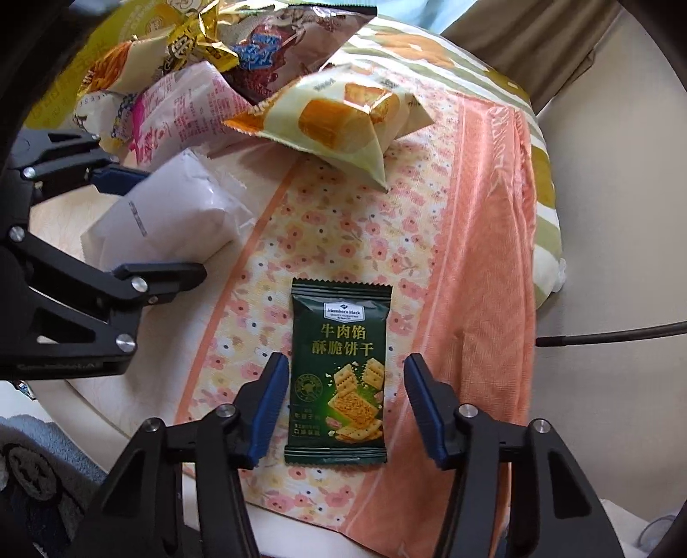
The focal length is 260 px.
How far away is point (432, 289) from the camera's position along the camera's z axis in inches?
5.94

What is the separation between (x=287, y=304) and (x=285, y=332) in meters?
0.015

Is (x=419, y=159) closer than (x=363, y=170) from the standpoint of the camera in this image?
No

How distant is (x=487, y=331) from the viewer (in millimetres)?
102

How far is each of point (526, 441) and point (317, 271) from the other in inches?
5.01

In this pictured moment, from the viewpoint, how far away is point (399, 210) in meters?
0.162

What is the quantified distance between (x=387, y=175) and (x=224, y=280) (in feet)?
0.415

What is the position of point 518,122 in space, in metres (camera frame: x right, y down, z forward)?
(0.182, -0.176, 0.184)

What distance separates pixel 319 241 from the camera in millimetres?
148

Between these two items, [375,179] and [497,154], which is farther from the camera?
[497,154]

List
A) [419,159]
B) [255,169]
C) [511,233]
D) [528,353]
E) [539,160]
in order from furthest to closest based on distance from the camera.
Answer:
[539,160]
[419,159]
[255,169]
[511,233]
[528,353]

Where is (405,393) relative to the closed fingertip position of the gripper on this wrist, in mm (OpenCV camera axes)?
(33, 20, 5)

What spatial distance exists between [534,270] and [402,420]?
42.7 centimetres

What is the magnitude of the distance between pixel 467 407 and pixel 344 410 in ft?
0.214

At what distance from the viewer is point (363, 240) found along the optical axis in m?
0.152

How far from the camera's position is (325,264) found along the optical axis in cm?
14.5

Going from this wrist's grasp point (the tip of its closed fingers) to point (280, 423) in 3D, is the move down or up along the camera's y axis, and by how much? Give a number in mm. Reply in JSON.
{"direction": "down", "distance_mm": 31}

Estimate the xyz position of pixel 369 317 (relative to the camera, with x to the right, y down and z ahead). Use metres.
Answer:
(0.013, 0.014, 0.137)

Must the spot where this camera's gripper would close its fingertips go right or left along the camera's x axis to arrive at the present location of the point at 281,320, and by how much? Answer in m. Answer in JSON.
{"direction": "left", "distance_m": 0.034}

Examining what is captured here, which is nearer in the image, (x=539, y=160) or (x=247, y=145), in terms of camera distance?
(x=247, y=145)

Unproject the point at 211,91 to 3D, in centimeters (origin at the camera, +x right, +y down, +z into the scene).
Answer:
(-8.0, -12.2, 10.9)

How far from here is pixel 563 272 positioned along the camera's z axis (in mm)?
528

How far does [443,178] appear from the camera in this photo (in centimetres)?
17.7

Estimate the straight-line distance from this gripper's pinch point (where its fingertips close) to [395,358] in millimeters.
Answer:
28

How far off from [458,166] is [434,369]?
0.528ft

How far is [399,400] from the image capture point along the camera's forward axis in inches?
5.23

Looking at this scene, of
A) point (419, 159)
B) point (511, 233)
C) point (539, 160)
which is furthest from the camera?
point (539, 160)
